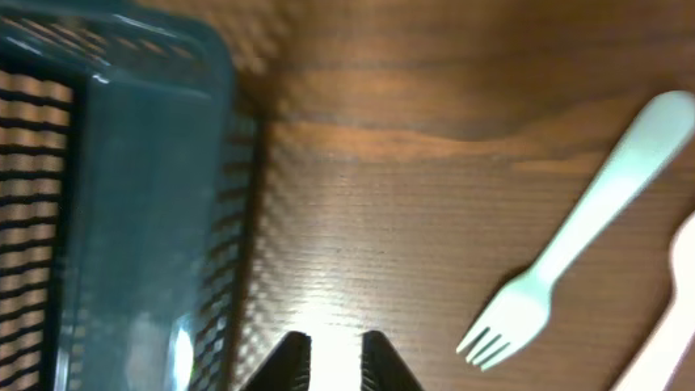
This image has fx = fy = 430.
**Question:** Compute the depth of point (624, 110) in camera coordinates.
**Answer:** 19.9 cm

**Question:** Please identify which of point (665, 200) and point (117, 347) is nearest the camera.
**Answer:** Point (665, 200)

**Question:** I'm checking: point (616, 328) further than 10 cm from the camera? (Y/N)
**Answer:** Y

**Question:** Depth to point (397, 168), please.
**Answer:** 21.3 cm

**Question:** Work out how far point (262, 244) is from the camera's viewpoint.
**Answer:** 22.4 cm

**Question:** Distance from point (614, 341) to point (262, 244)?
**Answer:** 18.1 cm

